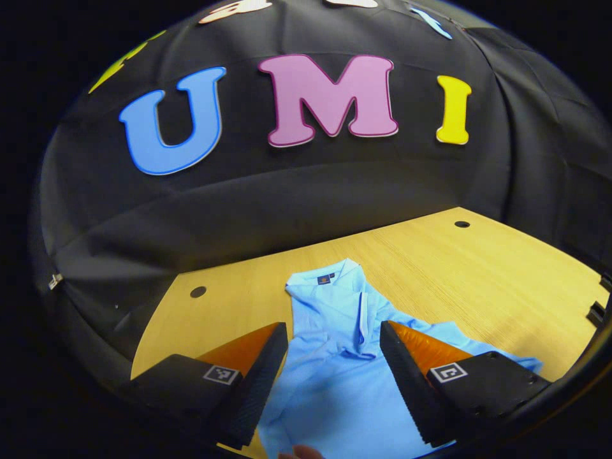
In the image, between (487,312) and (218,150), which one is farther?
(218,150)

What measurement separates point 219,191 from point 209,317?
0.34 m

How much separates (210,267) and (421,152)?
76.6cm

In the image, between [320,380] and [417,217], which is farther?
[417,217]

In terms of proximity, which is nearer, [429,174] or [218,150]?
[218,150]

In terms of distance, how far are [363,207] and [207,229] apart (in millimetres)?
440

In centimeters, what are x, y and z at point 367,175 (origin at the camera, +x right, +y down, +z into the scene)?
(16.0, -16.4, 50.6)

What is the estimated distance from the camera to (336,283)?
416 mm

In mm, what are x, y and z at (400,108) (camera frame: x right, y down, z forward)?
(236, -372, 409)

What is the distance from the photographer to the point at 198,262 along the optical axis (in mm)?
574

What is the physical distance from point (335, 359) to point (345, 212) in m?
0.42

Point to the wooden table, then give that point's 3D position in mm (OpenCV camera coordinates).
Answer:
[486,280], at (378, 122, 292)

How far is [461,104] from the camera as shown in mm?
400

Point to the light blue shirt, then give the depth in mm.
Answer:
[339, 376], 203 mm

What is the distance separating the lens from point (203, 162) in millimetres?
405

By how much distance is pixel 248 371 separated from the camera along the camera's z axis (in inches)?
2.91

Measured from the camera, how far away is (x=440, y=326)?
9.06 inches

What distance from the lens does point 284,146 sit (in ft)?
1.41

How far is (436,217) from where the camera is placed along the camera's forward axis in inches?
23.86
